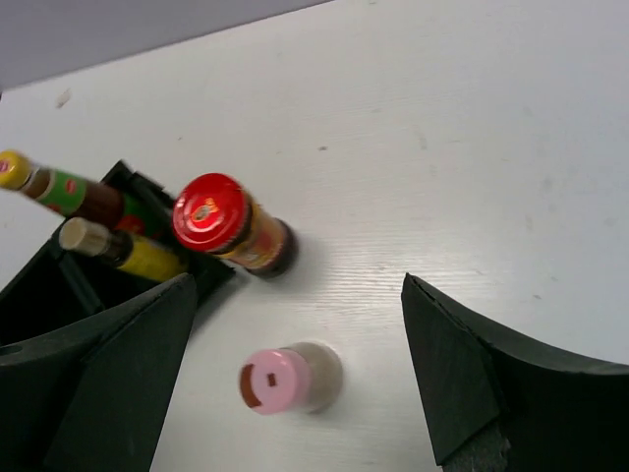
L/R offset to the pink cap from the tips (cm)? With respect to the gripper tips, the lateral displacement of the pink cap is 2.2 centimetres to the left.
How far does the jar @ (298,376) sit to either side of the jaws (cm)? Centering the tool tip on the jar @ (298,376) calls for a sideways translation of 0.6 centimetres to the left.
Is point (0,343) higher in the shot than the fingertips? No.
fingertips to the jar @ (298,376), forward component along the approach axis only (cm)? In the gripper's forward direction, the gap from the tips to the jar @ (298,376) measures 2.1 centimetres.
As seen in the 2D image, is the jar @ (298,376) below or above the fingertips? The jar @ (298,376) appears below the fingertips in the 2D image.
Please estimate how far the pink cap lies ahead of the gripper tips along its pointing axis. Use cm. The approach depth from the fingertips to the pink cap is about 2.0 centimetres.
